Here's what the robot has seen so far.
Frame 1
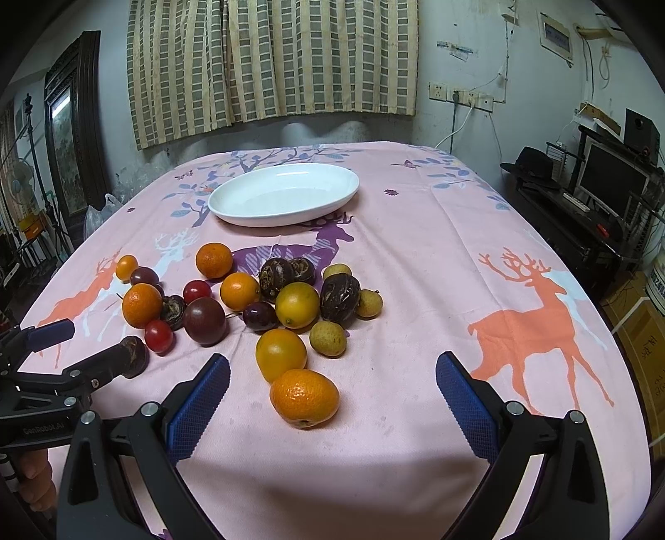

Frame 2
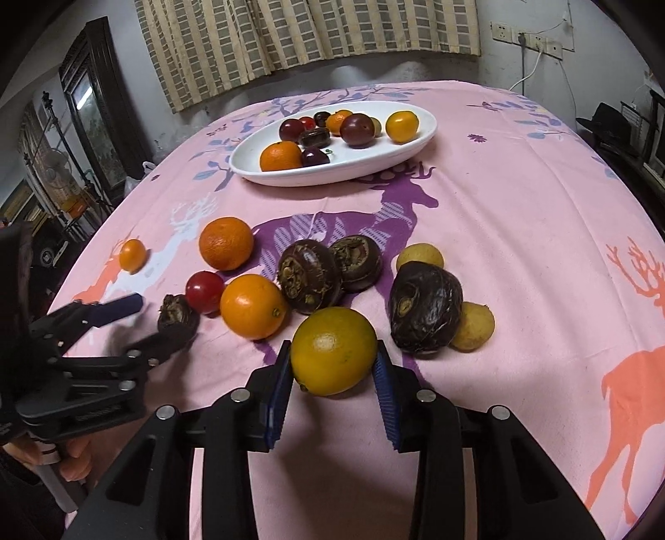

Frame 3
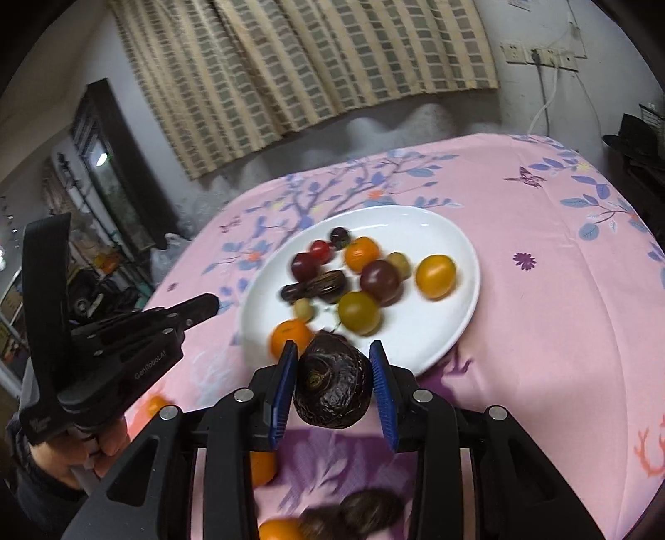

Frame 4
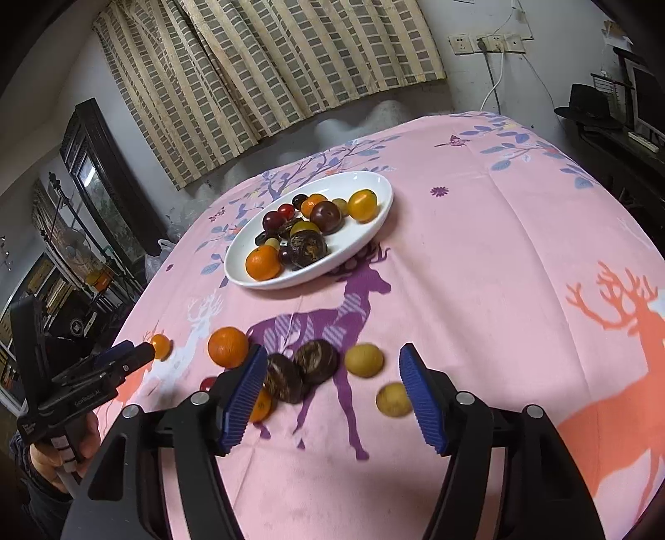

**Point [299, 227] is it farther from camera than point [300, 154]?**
no

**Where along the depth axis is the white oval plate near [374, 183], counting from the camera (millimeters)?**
346 mm

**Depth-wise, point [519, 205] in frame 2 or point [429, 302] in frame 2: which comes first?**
point [429, 302] in frame 2

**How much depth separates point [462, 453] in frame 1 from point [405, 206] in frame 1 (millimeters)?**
263 mm

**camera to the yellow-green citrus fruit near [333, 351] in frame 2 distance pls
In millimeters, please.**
98 mm

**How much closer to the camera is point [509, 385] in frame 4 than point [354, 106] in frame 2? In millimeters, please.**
213 mm

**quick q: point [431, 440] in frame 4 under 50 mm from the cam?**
no

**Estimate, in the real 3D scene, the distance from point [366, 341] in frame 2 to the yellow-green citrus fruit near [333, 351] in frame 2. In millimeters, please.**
15 mm

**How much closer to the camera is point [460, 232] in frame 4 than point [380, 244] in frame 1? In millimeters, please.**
61 mm

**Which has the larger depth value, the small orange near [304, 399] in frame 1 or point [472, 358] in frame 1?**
point [472, 358] in frame 1

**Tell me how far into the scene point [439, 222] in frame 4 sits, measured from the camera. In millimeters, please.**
267 mm

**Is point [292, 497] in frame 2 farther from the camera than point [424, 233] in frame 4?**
no

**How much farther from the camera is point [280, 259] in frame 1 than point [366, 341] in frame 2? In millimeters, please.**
135 mm

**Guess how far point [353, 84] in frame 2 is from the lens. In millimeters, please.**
818 mm

